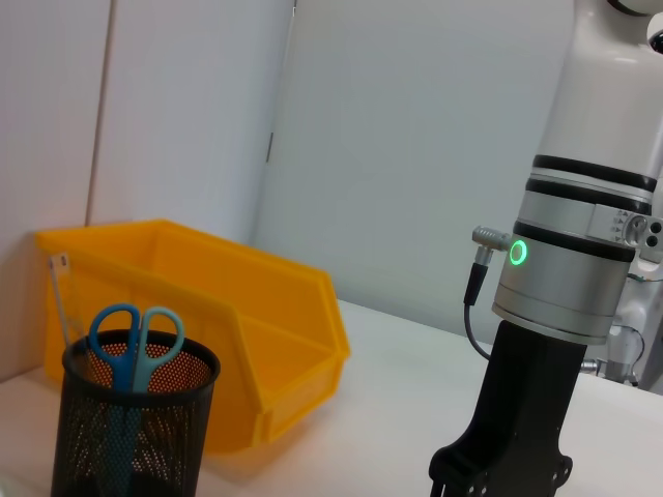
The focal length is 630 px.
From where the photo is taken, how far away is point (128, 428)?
315mm

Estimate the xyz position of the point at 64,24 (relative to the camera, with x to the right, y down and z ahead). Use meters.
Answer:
(-0.189, -0.165, 0.462)

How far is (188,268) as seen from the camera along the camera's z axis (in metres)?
0.582

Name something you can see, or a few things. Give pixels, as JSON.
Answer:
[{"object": "clear ruler", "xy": [62, 300]}]

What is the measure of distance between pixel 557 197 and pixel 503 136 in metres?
0.521

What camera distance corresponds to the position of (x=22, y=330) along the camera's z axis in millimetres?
504

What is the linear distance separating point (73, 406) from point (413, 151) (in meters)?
0.614

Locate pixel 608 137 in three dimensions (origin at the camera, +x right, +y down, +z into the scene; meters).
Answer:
(0.133, -0.054, 0.299)

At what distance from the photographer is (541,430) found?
337 millimetres

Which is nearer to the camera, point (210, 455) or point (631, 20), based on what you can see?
point (631, 20)

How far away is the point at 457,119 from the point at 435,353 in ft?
0.997

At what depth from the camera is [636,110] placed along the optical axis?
29.6cm

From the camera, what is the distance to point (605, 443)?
0.595 metres

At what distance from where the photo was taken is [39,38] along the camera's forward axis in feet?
1.455

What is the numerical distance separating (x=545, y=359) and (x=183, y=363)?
20.7cm

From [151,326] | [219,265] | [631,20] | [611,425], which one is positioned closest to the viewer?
[631,20]

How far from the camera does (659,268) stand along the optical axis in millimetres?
1738

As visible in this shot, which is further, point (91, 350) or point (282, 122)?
point (282, 122)
